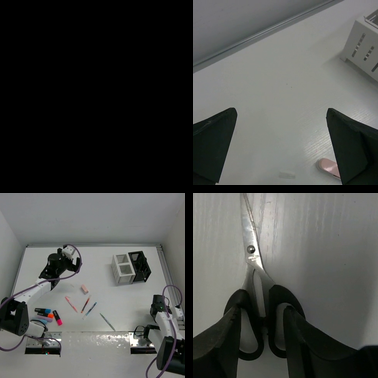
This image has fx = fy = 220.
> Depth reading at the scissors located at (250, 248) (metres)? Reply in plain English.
It's 0.142 meters away.
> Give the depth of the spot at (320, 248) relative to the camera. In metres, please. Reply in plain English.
0.143 meters from the camera.
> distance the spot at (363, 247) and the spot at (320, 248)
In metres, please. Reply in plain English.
I get 0.027 meters.
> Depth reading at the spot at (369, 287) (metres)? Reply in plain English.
About 0.147 meters from the camera.
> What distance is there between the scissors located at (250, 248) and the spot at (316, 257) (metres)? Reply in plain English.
Just about 0.044 meters.
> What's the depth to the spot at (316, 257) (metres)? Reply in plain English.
0.144 meters or so.
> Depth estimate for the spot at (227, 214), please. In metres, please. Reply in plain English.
0.140 meters from the camera.
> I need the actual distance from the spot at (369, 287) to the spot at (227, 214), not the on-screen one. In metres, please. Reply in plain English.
approx 0.106 meters
